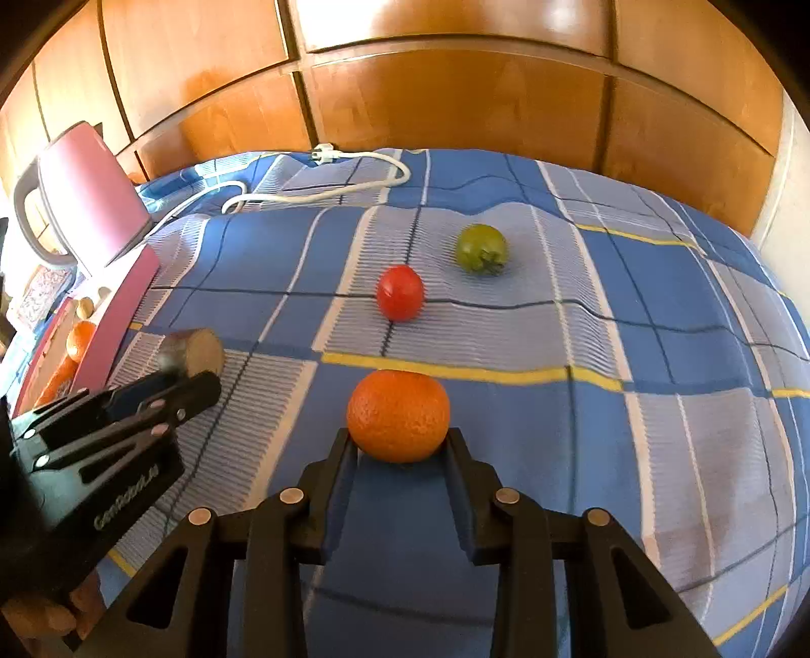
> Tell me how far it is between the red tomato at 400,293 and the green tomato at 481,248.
Straight line: 5.8 centimeters.
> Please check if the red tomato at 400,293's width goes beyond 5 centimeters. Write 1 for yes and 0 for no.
0
